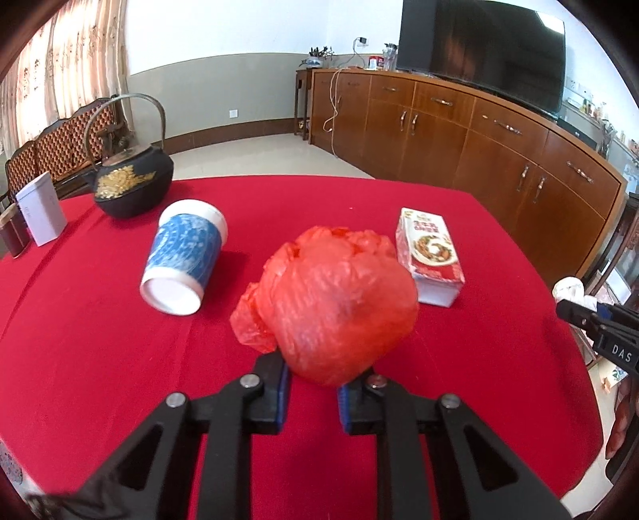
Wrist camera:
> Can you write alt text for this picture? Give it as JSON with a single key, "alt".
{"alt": "Gripper jaws at a plastic bag on a covered table with a cup, a kettle and a small box, in a room with a wooden cabinet and a TV"}
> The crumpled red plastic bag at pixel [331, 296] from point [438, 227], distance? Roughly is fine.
about 21 cm
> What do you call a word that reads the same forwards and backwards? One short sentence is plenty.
It's called a palindrome.
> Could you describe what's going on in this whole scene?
A pair of black gripper jaws reaches toward a bundled plastic bag on a cloth-covered table, which also holds a paper cup, a small box and a dark kettle with a tall handle. Behind it is a room with a long wooden cabinet, a large TV on top, and patterned curtains by a row of dark wooden seating.
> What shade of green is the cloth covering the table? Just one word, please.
Red
